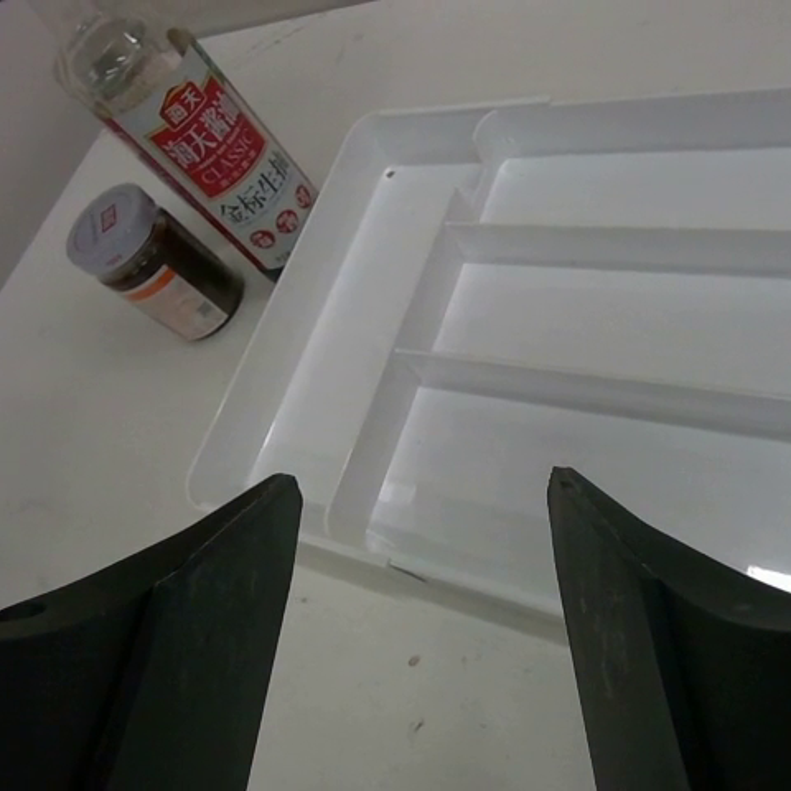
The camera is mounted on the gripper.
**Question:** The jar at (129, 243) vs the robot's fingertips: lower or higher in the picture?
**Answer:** higher

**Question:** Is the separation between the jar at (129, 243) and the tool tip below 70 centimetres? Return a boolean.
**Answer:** true

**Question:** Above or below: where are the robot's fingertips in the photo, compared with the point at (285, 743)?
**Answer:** above

